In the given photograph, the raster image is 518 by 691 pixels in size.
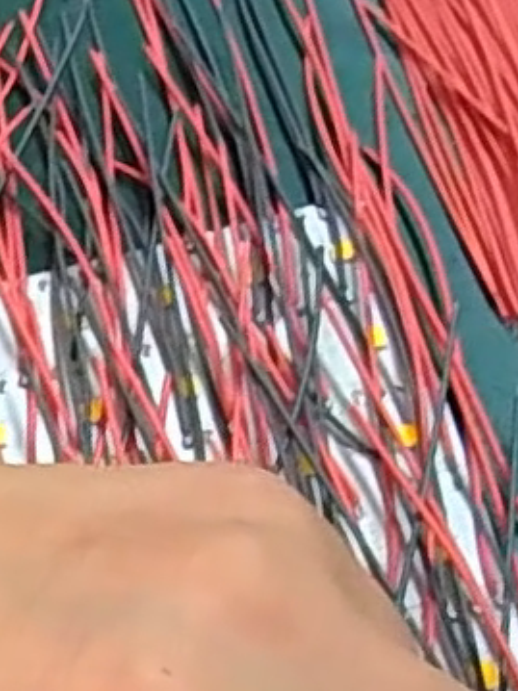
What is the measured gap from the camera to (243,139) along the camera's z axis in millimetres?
273

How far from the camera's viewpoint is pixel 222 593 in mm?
129

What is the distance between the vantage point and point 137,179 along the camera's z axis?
271mm

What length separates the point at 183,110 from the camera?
0.917 ft

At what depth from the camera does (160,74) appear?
0.949 ft

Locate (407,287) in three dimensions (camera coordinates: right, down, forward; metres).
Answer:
(0.031, -0.012, 0.244)

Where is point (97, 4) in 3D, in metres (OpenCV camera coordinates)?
(-0.043, -0.091, 0.312)

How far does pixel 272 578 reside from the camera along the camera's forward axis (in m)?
0.131

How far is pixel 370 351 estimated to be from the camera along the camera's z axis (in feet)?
0.774

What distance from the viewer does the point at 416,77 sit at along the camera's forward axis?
0.914 ft

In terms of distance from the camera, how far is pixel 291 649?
128 mm

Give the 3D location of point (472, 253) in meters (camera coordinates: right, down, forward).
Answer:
(0.045, -0.020, 0.244)
